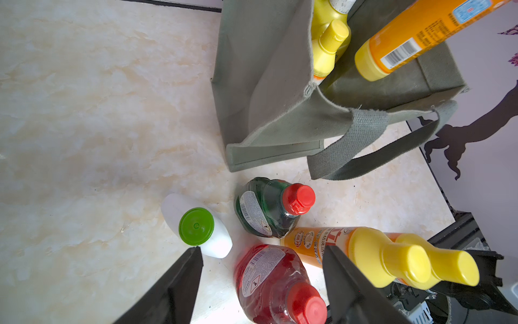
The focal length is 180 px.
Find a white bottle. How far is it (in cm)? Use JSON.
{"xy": [189, 218], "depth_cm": 14.7}
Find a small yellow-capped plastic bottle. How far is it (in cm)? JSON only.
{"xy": [454, 265], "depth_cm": 17.2}
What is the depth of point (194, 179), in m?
0.341
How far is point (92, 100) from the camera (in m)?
0.324
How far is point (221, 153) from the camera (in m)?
0.373
